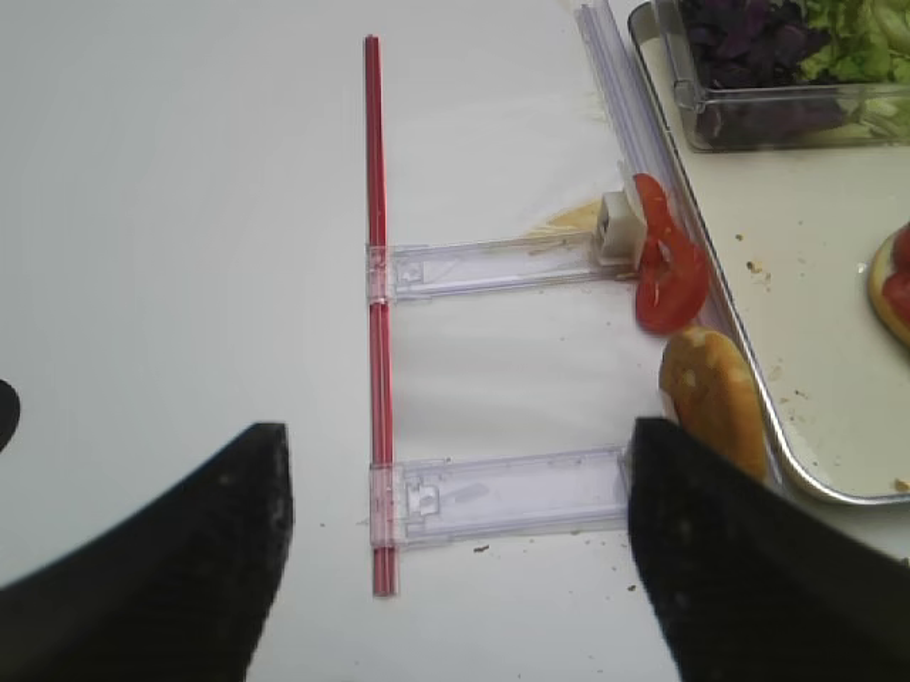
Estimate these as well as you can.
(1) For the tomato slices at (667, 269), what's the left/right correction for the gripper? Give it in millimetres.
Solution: Right: 115 mm
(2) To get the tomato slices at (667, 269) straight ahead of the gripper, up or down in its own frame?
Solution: Down
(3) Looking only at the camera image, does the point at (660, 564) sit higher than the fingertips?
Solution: No
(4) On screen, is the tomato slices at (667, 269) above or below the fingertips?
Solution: Above
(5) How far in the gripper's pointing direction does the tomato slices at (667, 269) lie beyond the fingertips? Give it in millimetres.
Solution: 254 mm
